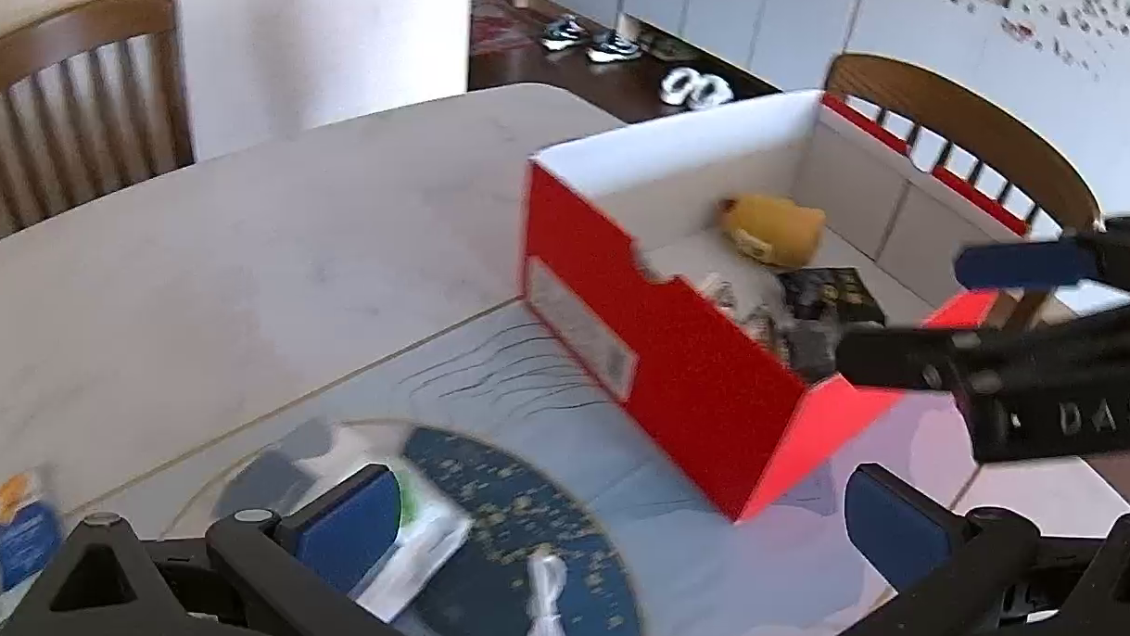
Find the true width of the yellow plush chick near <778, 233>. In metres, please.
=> I'd estimate 0.049m.
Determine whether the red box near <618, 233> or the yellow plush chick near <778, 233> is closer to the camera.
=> That would be the red box.
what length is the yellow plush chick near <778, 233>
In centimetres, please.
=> Looks like 7.7cm.
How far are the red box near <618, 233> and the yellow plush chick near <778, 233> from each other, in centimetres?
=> ~18.6cm
